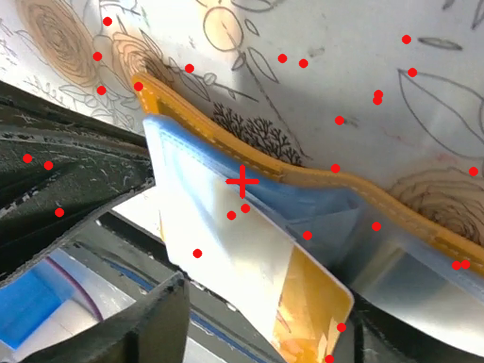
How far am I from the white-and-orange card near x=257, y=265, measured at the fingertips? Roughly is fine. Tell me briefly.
The gap is 20mm.
